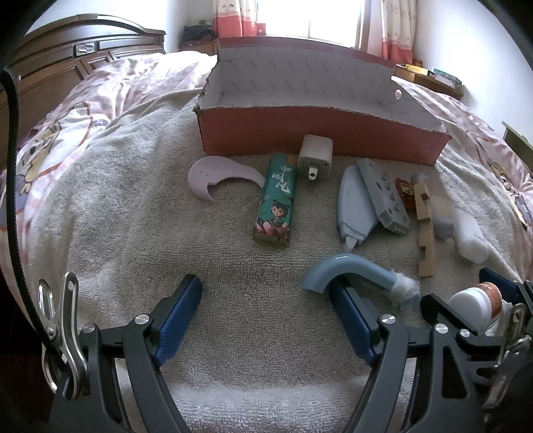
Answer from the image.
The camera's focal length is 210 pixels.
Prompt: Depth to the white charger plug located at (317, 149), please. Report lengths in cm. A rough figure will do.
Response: 15

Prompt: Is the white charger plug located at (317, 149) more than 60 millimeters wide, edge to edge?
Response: nope

